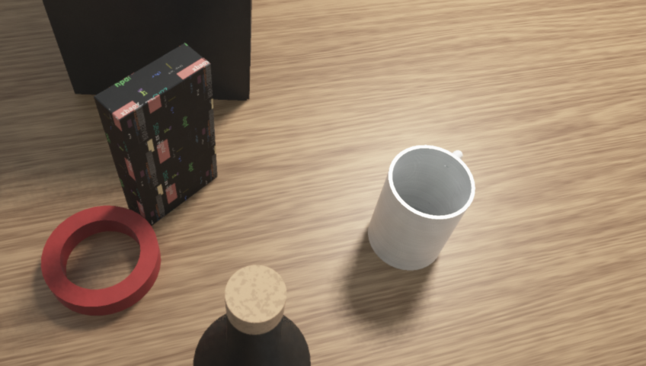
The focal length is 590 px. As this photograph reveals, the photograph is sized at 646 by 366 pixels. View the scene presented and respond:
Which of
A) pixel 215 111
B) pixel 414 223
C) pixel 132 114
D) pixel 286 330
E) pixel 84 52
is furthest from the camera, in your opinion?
pixel 215 111

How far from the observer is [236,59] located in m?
0.685

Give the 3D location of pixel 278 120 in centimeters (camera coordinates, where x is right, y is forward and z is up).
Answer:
(-5.5, 73.4, 7.8)

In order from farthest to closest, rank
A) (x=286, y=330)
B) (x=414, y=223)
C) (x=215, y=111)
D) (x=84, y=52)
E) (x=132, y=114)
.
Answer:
1. (x=215, y=111)
2. (x=84, y=52)
3. (x=414, y=223)
4. (x=132, y=114)
5. (x=286, y=330)

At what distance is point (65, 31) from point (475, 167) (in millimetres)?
496

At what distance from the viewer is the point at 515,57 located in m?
0.845

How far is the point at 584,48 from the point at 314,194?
48.9 centimetres

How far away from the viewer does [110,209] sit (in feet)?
2.013

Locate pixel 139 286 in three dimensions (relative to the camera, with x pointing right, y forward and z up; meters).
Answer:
(-0.177, 0.572, -0.100)

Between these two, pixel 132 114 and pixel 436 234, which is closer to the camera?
pixel 132 114

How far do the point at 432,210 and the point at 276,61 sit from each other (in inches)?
11.54

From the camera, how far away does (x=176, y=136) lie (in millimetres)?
560

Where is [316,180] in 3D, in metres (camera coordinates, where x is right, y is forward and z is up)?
(-0.008, 0.692, 0.003)

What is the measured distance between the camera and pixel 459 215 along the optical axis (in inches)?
21.98

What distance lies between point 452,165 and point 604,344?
25.0 cm

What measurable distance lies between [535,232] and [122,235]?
0.462 m

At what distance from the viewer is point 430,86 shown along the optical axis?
0.795 m

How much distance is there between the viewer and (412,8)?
87.9cm

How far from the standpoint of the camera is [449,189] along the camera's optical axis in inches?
24.48

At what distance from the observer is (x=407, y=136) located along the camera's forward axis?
0.744 meters

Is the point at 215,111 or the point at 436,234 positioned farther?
the point at 215,111

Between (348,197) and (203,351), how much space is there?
0.344 meters

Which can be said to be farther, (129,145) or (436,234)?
(436,234)
